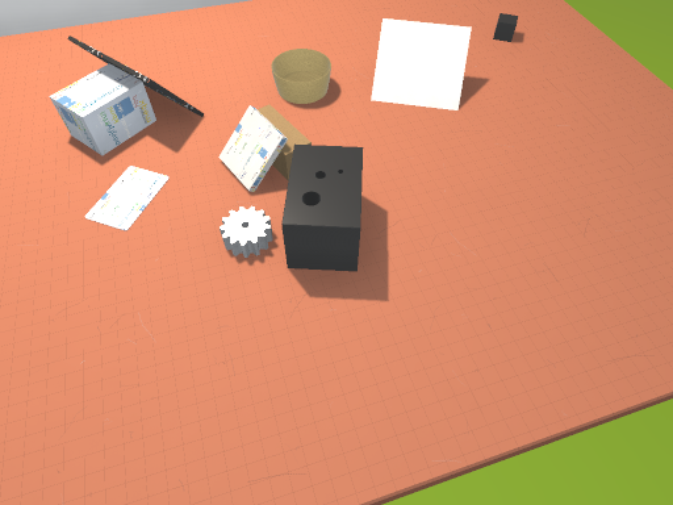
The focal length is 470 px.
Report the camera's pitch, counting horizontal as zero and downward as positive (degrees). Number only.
54

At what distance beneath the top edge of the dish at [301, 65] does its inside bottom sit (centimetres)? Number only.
3.0

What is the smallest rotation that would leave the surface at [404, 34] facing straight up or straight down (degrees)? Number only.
41

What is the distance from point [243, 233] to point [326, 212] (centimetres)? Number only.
9.7

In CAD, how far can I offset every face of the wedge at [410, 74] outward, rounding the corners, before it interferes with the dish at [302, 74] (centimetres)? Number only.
5.9

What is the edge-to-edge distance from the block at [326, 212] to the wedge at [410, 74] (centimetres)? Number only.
17.3

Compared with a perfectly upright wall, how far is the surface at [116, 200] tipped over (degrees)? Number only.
90

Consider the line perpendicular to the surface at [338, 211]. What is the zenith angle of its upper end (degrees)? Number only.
0

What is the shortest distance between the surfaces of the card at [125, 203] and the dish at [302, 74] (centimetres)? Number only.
19.0

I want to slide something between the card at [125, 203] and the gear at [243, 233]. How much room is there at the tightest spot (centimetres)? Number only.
9.8

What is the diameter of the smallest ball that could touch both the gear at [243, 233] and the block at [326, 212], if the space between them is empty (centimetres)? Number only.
2.0

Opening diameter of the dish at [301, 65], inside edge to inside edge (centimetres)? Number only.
7.6

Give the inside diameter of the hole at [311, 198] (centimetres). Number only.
1.8

